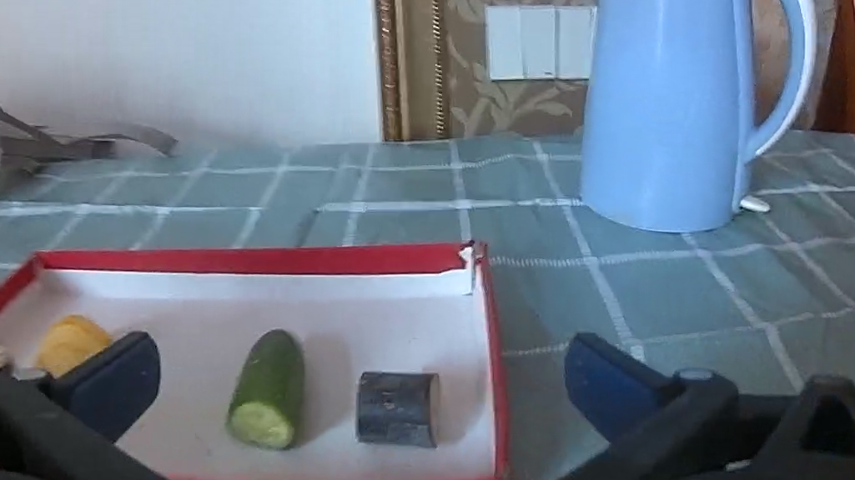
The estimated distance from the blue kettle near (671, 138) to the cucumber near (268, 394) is 14 inches.
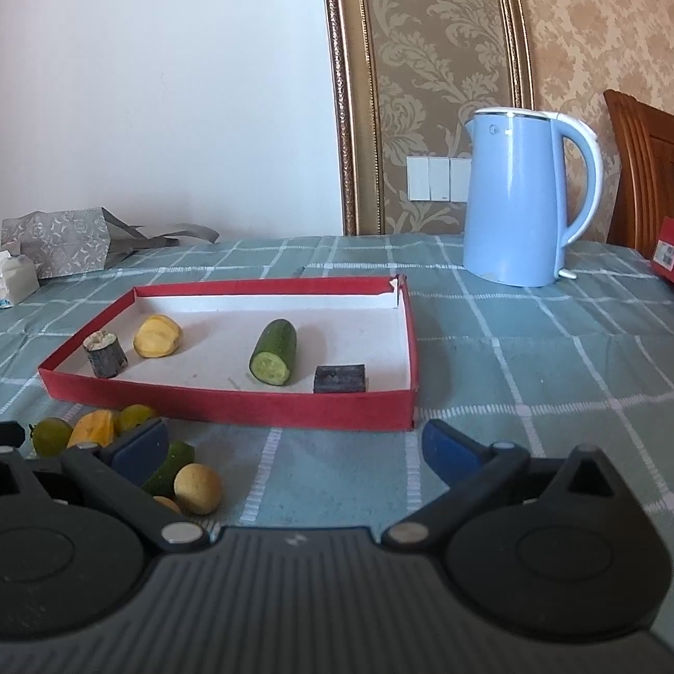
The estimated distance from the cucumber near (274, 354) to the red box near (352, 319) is 5 inches.
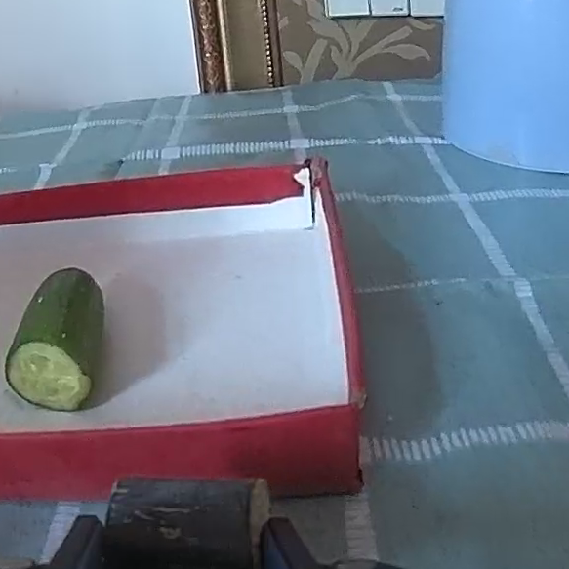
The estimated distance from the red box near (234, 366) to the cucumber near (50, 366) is 3 inches.
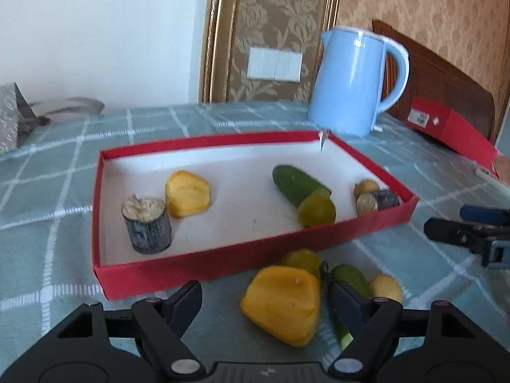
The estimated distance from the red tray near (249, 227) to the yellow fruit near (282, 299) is 4 inches.
